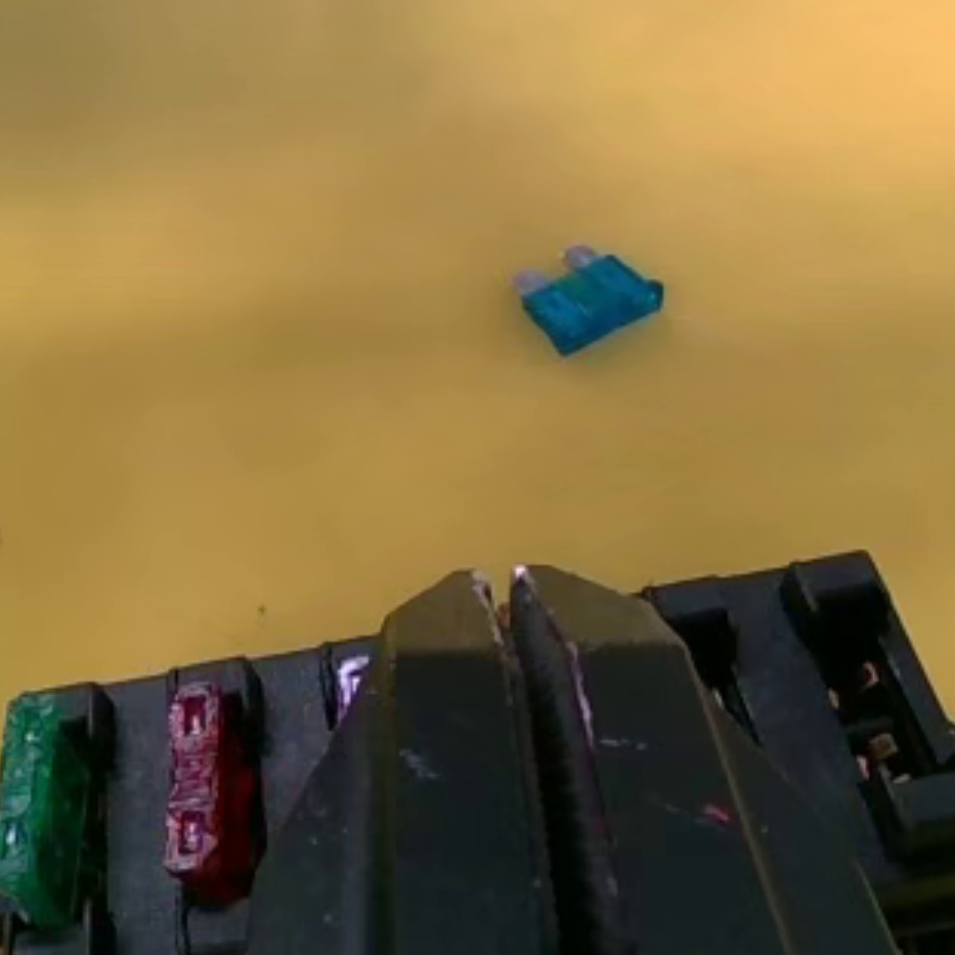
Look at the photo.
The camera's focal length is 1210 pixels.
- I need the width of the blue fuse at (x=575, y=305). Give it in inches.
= 0.6
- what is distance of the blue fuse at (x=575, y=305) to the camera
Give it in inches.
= 7.1
